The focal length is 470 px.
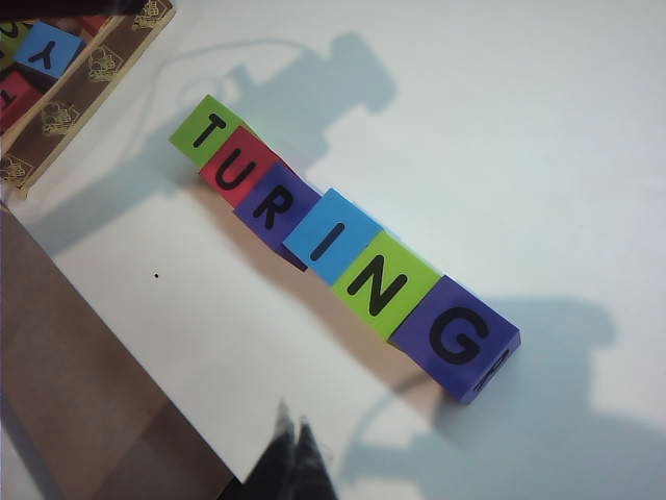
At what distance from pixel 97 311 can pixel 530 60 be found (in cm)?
41.7

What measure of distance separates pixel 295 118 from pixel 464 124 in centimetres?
14.8

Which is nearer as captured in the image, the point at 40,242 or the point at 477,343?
the point at 477,343

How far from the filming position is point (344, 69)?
41.6 cm

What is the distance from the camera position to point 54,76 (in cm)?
48.4

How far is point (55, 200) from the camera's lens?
0.497 meters

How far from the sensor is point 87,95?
0.508m

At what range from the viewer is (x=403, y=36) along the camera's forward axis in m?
0.404

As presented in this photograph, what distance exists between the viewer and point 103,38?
48.7 centimetres

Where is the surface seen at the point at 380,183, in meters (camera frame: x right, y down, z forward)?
(0.032, -0.050, 0.367)

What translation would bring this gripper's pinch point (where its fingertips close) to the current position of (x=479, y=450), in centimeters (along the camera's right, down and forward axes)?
(9.3, 8.4, 18.9)

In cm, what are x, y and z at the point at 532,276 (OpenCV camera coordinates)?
(12.4, 1.8, 30.6)

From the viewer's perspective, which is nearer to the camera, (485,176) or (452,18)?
(485,176)

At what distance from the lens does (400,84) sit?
39.0cm

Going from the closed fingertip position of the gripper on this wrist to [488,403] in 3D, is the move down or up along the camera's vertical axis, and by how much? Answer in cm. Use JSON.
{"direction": "down", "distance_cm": 5.8}

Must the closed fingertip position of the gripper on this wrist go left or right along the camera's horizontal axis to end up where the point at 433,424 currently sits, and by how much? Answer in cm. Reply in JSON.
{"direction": "right", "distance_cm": 6.8}

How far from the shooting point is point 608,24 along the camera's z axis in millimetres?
342

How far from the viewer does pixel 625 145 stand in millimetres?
311

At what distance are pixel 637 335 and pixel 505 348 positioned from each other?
3.43 inches

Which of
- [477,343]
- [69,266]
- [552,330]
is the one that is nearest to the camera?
[477,343]

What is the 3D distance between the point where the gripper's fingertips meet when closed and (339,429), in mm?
238

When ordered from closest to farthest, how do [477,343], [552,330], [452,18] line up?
1. [477,343]
2. [552,330]
3. [452,18]

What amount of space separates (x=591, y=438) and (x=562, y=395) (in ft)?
0.085

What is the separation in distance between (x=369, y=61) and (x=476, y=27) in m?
0.089

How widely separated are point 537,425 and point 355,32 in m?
0.346

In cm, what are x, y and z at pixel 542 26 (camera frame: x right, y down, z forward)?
(15.4, -16.8, 36.0)
